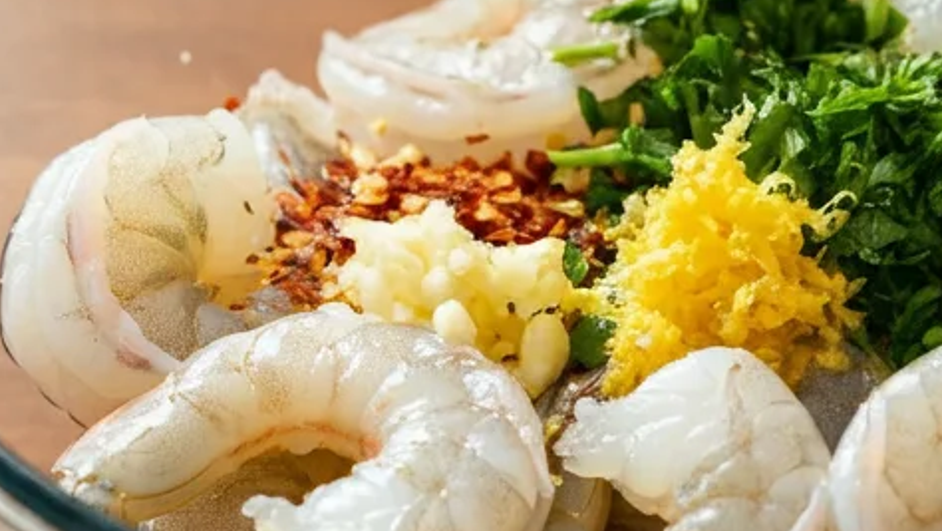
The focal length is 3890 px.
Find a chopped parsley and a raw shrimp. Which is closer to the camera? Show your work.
Chopped parsley: at (883, 136), depth ≈ 48.6 cm
Raw shrimp: at (368, 412), depth ≈ 44.1 cm
Comparison: 44.1 < 48.6
Closer to the camera: raw shrimp
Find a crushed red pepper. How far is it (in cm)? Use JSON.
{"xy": [406, 193], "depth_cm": 49.0}
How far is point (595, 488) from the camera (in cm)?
45.0
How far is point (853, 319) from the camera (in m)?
0.476
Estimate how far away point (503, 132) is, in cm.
50.5
